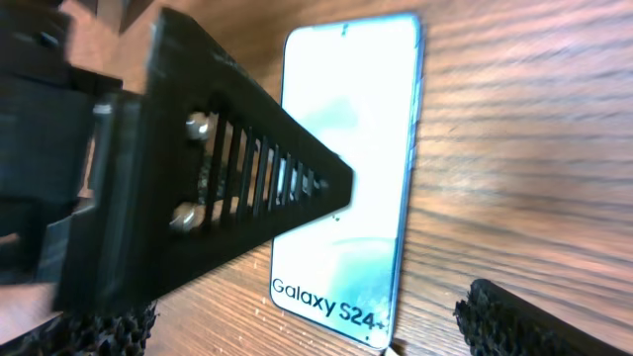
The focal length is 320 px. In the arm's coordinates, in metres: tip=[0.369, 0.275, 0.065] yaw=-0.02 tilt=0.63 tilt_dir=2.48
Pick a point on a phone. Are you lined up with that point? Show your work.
Phone: pixel (352, 59)
Going straight down, the gripper lands at: (390, 239)
Offset right in the picture ≈ -0.022 m
Offset up in the picture ≈ 0.091 m
Picture right, in the arm's axes = (cos(yaw), sin(yaw)) = (cos(-0.02), sin(-0.02)) = (1.000, -0.020)
Picture up, in the arm's axes = (-sin(yaw), cos(yaw)) = (0.020, 1.000)
Move = offset right × picture right + offset up × picture up = -0.022 × (1.000, -0.020) + 0.091 × (0.020, 1.000) = (-0.020, 0.091) m
New position = tip + move = (0.369, 0.275) + (-0.020, 0.091) = (0.349, 0.366) m
Distance to move = √((-0.020)² + 0.091²) = 0.093 m
Lined up (within 0.02 m)? 0.093 ≥ 0.02, so no
